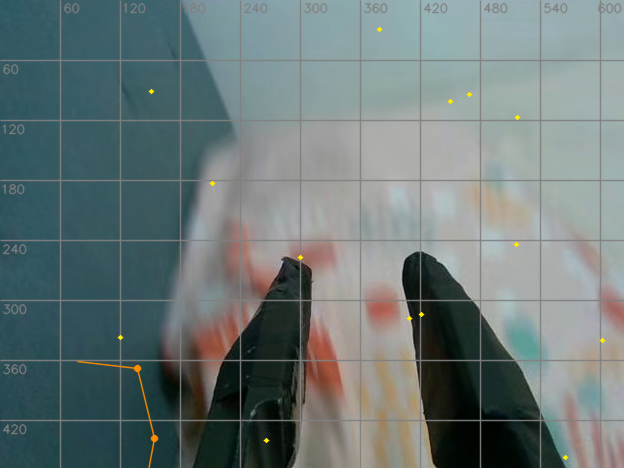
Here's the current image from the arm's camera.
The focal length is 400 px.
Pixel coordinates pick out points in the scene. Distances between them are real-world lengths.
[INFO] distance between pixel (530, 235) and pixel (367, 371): 6.1 inches
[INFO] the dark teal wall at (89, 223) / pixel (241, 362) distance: 6.4 inches
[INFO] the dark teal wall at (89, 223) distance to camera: 7.7 inches
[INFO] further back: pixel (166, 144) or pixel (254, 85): pixel (254, 85)
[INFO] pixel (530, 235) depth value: 10.5 inches
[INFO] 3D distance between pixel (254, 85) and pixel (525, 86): 20.6 inches
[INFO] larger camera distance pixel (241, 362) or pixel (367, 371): pixel (367, 371)
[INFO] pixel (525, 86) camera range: 30.1 inches
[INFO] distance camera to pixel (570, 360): 7.9 inches
